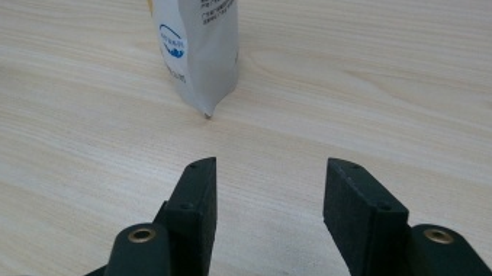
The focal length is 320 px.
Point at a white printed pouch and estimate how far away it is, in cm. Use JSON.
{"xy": [192, 12], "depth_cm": 14.4}
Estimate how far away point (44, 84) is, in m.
0.21
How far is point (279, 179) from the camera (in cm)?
16.2
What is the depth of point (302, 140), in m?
0.18
